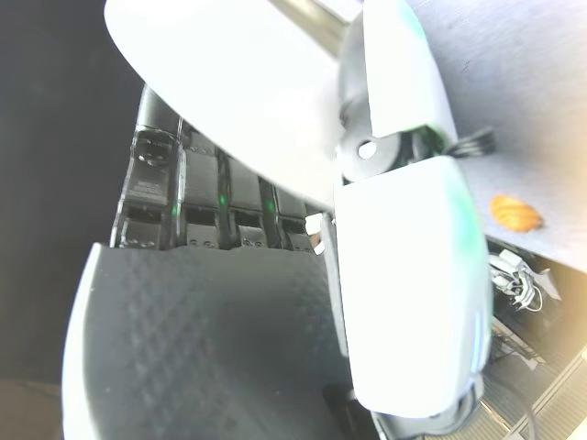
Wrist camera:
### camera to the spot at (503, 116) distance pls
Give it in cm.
16.3 cm

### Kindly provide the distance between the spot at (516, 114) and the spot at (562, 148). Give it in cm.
3.0 cm

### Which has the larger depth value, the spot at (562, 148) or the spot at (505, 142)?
The spot at (505, 142)

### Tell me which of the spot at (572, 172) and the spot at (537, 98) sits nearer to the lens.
The spot at (537, 98)

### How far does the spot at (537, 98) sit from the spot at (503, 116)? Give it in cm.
2.4 cm

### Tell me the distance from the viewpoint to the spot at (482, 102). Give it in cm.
16.4 cm

